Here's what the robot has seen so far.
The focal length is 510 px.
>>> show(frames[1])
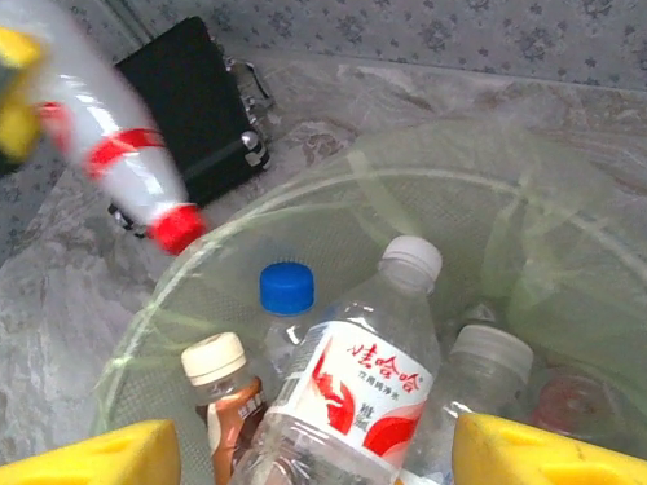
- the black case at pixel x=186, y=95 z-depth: 67 cm
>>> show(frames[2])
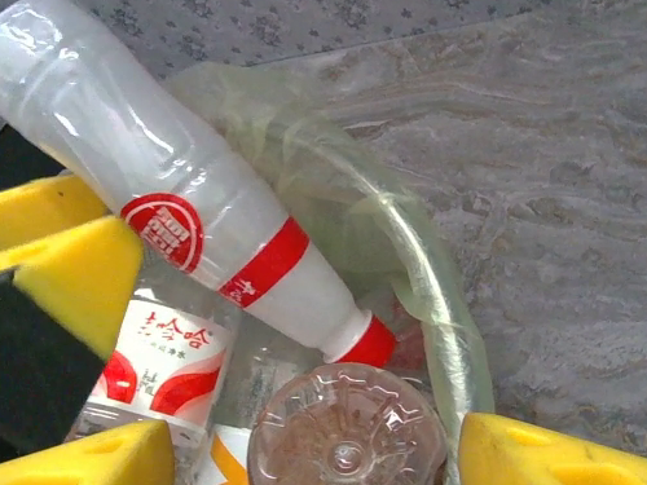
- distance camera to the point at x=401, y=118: 54 cm
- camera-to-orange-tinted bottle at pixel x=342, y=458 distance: 13 cm
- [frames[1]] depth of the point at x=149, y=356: 26 cm
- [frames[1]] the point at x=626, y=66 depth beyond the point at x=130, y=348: 28 cm
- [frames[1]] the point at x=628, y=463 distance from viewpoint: 7 cm
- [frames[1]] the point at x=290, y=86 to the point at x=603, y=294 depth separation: 51 cm
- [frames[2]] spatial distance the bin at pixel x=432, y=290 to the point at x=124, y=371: 14 cm
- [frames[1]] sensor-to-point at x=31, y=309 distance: 69 cm
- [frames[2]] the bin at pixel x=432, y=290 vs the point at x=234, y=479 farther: the point at x=234, y=479
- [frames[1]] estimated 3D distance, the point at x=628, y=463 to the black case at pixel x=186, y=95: 68 cm
